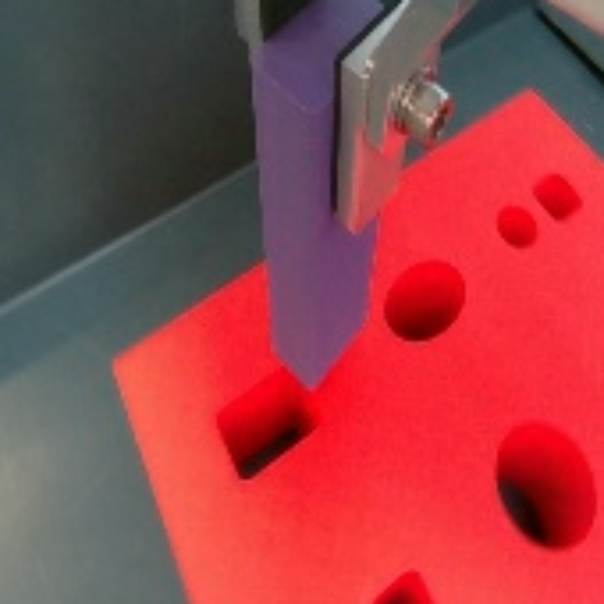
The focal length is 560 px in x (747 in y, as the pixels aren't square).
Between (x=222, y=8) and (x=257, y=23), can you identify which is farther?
(x=222, y=8)

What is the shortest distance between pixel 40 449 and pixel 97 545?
0.154 feet

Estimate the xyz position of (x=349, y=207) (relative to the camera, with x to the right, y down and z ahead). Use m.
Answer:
(0.012, -0.018, 0.138)

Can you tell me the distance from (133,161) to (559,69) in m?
0.275

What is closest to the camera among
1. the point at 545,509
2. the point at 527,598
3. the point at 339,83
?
the point at 339,83

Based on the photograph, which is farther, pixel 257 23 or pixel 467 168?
pixel 467 168

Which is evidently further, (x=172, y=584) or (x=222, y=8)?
(x=222, y=8)

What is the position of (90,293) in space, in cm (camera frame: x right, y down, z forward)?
(-11.3, -0.4, 29.3)

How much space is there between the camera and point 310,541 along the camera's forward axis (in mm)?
193

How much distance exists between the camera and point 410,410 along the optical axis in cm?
21.2

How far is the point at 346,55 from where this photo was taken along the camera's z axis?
0.118m

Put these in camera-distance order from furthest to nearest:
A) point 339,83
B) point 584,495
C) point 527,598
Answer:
1. point 584,495
2. point 527,598
3. point 339,83

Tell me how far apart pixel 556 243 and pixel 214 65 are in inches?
7.15

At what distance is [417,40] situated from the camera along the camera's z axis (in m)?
0.107

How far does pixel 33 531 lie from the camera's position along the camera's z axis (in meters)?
0.244

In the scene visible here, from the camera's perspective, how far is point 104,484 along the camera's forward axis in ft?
0.827

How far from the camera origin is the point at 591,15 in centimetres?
6.7

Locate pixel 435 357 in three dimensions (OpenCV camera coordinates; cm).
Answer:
(5.3, 1.6, 22.1)

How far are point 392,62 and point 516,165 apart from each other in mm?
172

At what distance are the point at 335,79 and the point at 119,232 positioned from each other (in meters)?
0.215

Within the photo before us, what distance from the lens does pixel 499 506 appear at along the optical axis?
0.197 meters

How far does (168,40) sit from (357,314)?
0.153m

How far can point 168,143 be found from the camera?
29.8 centimetres
